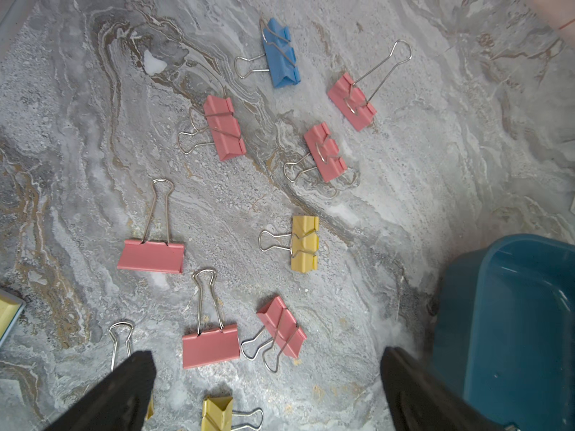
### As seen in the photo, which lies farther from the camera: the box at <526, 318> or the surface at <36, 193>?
The box at <526, 318>.

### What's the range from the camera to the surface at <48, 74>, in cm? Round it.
I'd estimate 19 centimetres.

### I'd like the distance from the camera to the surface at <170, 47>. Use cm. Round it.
22 centimetres from the camera.

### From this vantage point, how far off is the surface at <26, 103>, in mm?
About 186 millimetres from the camera.

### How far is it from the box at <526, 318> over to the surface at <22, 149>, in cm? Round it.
Close to 54 centimetres.

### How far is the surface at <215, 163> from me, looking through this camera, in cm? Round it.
Somewhere near 23 centimetres.

